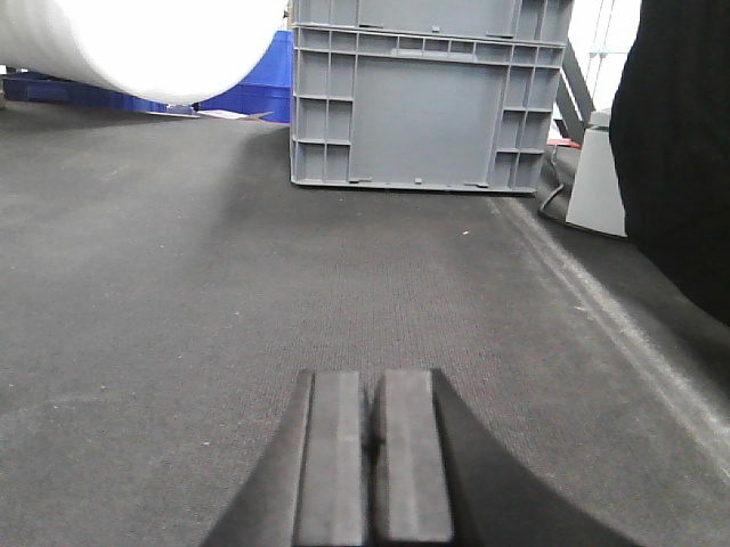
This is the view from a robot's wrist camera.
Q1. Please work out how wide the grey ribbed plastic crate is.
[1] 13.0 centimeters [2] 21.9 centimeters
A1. [2] 21.9 centimeters

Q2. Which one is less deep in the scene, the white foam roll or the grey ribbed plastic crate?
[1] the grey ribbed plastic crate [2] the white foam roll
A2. [1] the grey ribbed plastic crate

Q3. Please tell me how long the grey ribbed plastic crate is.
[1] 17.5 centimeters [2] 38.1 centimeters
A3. [2] 38.1 centimeters

